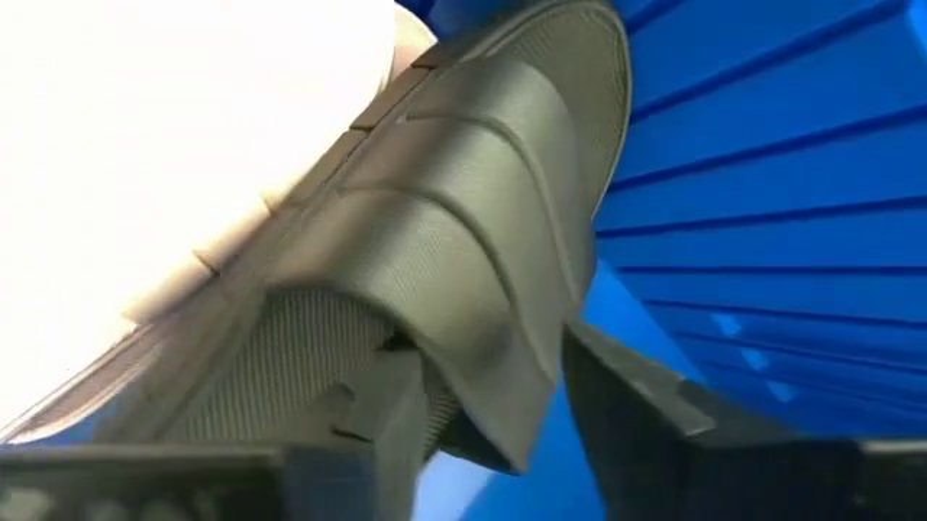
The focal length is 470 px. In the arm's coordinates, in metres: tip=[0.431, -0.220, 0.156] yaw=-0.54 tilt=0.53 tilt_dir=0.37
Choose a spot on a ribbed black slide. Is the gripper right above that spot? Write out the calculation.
Ribbed black slide: pixel (449, 275)
Where the gripper would land: (495, 334)
Error right in the picture ≈ -0.013 m
Error up in the picture ≈ 0.014 m
Picture right, in the arm's axes = (cos(yaw), sin(yaw)) = (cos(-0.54), sin(-0.54)) = (0.858, -0.514)
Picture up, in the arm's axes = (-sin(yaw), cos(yaw)) = (0.514, 0.858)
Move = error right × picture right + error up × picture up = -0.013 × (0.858, -0.514) + 0.014 × (0.514, 0.858) = (-0.004, 0.019) m
New position = tip + move = (0.431, -0.220) + (-0.004, 0.019) = (0.427, -0.201) m
Distance to move = √((-0.004)² + 0.019²) = 0.019 m
Lined up (within 0.02 m)? 0.019 < 0.02, so yes
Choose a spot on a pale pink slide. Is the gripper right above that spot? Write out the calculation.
Pale pink slide: pixel (189, 130)
Where the gripper would land: (495, 334)
Error right in the picture ≈ -0.076 m
Error up in the picture ≈ 0.057 m
Picture right, in the arm's axes = (cos(yaw), sin(yaw)) = (cos(-0.54), sin(-0.54)) = (0.858, -0.514)
Picture up, in the arm's axes = (-sin(yaw), cos(yaw)) = (0.514, 0.858)
Move = error right × picture right + error up × picture up = -0.076 × (0.858, -0.514) + 0.057 × (0.514, 0.858) = (-0.036, 0.088) m
New position = tip + move = (0.431, -0.220) + (-0.036, 0.088) = (0.395, -0.132) m
Distance to move = √((-0.036)² + 0.088²) = 0.095 m
Lined up (within 0.02 m)? 0.095 ≥ 0.02, so no
